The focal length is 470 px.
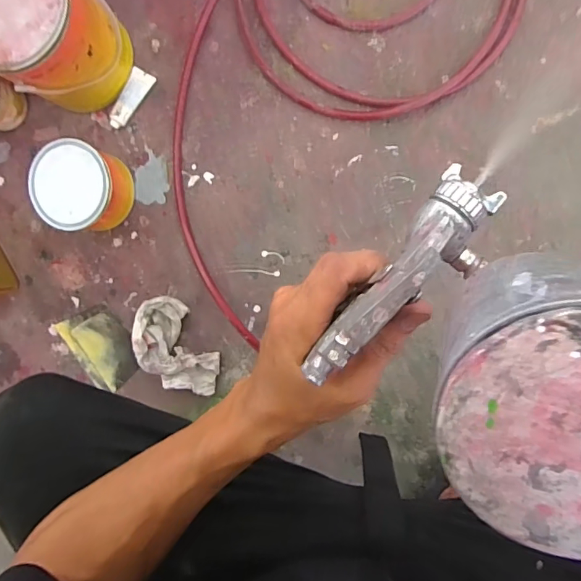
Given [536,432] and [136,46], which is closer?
[536,432]

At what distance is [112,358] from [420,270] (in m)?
0.660

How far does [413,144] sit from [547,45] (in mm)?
210

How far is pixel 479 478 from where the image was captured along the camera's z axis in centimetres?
14.2

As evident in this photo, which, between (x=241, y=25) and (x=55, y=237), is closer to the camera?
(x=241, y=25)

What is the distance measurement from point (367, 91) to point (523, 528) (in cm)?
63.0

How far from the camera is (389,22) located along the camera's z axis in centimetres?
64.7

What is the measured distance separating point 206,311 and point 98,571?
0.450m

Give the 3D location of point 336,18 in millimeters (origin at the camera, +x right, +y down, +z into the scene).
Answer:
(64, -379, 656)

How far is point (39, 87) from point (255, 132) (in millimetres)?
286

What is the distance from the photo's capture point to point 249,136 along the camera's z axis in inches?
27.19

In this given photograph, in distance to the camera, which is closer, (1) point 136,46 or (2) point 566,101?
(2) point 566,101

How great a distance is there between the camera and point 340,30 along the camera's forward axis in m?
0.662

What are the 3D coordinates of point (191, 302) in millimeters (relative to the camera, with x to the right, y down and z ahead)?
(-153, 19, 730)

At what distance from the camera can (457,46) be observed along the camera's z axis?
64.0cm

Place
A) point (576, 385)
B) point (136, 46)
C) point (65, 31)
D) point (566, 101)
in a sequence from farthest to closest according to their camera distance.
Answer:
1. point (136, 46)
2. point (566, 101)
3. point (65, 31)
4. point (576, 385)

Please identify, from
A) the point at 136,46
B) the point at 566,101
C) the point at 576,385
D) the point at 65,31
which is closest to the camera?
the point at 576,385

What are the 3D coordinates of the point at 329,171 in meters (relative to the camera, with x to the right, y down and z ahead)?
(0.056, -0.172, 0.680)

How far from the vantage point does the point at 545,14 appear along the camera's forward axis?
0.618 meters

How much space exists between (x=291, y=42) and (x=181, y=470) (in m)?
0.598

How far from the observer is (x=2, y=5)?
21.82 inches

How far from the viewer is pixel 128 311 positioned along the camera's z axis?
74.1cm

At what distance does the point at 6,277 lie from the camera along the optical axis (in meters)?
0.741
